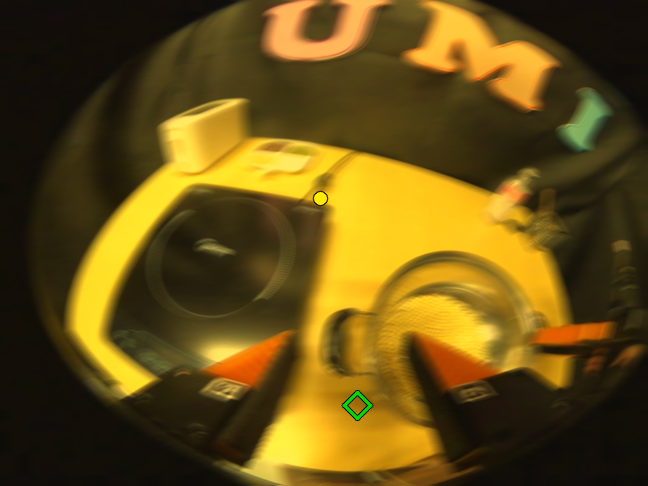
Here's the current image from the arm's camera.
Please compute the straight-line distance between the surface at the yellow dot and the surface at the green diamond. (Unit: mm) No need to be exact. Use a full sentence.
Going straight from the surface at the yellow dot to the surface at the green diamond covers 391 mm.

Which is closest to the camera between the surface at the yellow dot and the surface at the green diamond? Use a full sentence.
Looking at the surface at the yellow dot and the surface at the green diamond, the camera sits closer to the surface at the green diamond.

